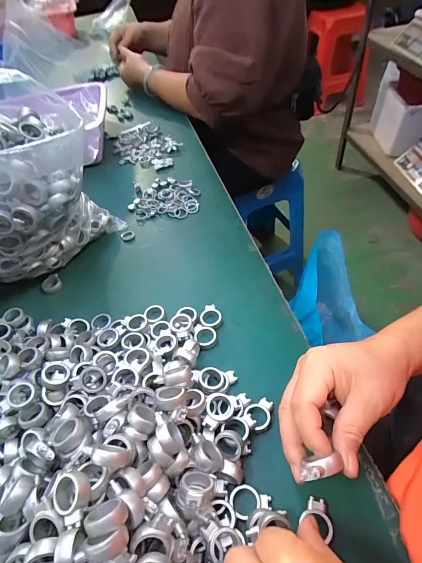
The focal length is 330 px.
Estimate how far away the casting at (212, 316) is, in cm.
40.0
